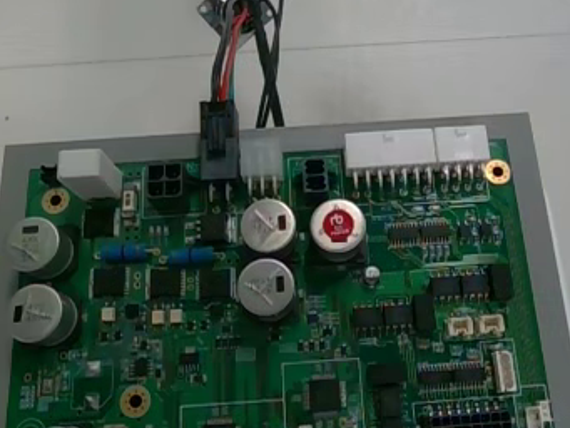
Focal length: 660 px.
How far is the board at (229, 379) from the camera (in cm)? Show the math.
Real size ≈ 17.5 cm
Opposite edges: (9, 396), (542, 356)
Size in the image = √((542 - 9)² + (396 - 356)²) = 534 px
Distance = focal length × real size / size in the image = 660 × 17.5 / 534 = 21.6 cm
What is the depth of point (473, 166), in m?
0.23
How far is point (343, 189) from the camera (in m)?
0.23
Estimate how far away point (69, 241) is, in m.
0.22
